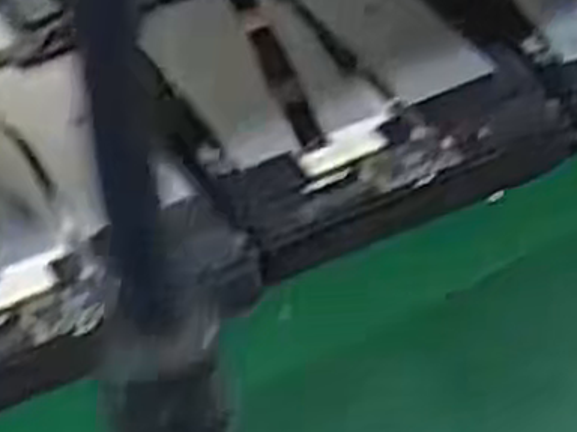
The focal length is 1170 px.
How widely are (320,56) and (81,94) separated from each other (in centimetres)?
10.9

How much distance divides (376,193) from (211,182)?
0.068m

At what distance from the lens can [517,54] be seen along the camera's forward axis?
0.533 m

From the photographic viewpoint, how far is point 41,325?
1.410 feet

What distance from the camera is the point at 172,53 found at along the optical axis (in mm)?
542

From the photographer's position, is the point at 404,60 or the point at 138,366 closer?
the point at 138,366

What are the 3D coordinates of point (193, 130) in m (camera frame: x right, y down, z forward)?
(-0.041, -0.037, 0.508)

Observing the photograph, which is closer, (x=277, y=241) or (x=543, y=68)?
(x=277, y=241)

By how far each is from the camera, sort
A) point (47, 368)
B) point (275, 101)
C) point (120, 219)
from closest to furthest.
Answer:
point (47, 368) → point (120, 219) → point (275, 101)

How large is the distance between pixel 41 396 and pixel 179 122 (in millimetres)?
146

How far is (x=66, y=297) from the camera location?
440mm

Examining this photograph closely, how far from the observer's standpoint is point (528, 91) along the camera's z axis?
0.509 meters

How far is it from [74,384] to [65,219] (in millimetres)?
76

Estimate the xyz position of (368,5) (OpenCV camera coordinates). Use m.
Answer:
(0.037, -0.097, 0.556)

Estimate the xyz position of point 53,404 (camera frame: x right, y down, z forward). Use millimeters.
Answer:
(-85, 68, 417)

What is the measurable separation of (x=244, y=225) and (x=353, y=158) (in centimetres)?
5.8

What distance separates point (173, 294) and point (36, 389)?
0.203 feet

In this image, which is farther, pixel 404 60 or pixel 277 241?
pixel 404 60

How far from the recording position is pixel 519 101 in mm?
504

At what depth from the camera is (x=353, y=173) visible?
18.93 inches

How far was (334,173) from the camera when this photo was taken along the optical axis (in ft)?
1.583

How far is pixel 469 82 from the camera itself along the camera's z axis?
51.3 centimetres

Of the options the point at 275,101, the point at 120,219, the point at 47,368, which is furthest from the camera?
the point at 275,101
